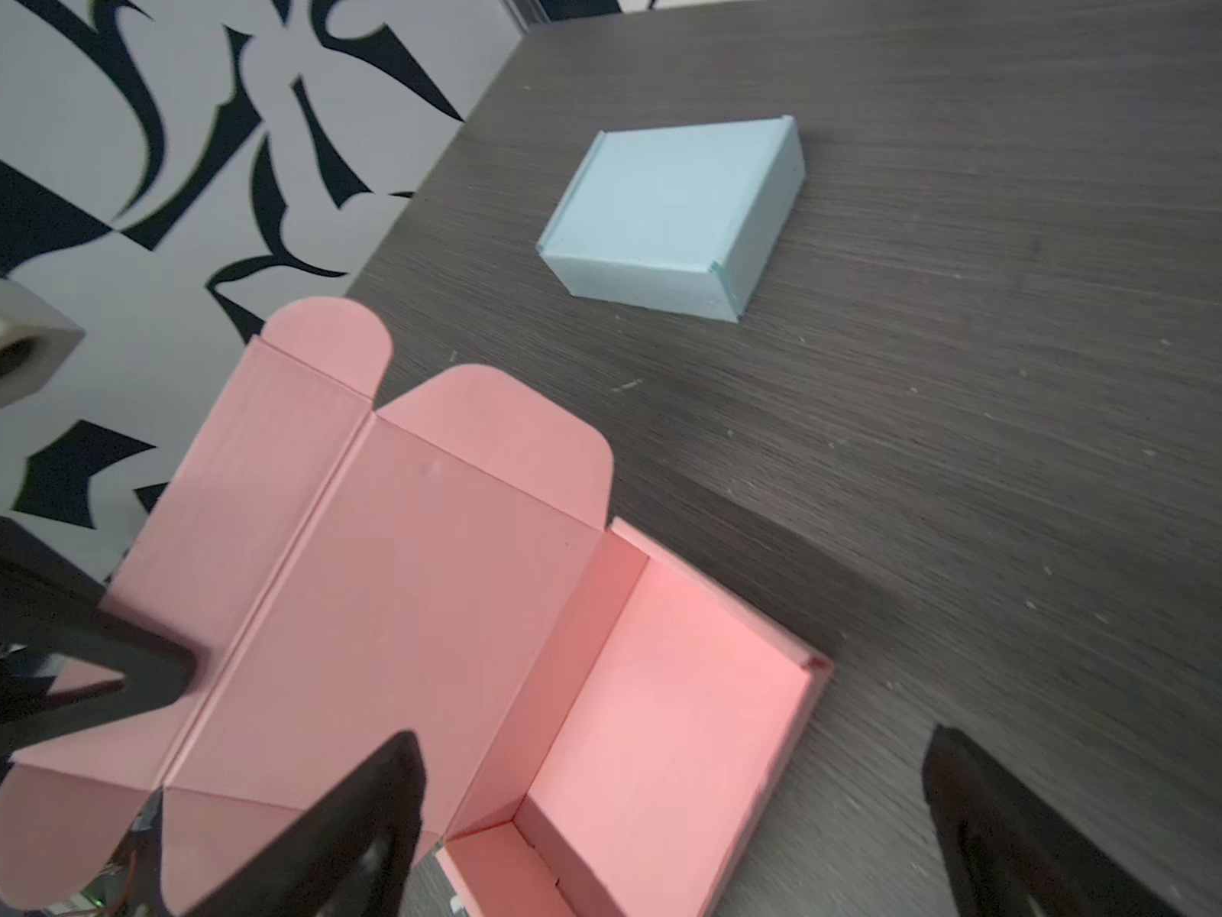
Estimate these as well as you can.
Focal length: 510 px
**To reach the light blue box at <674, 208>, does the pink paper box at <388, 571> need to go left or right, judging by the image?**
right

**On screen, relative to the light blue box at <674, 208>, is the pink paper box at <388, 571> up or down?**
down

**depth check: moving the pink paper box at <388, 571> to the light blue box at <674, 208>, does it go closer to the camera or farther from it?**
farther

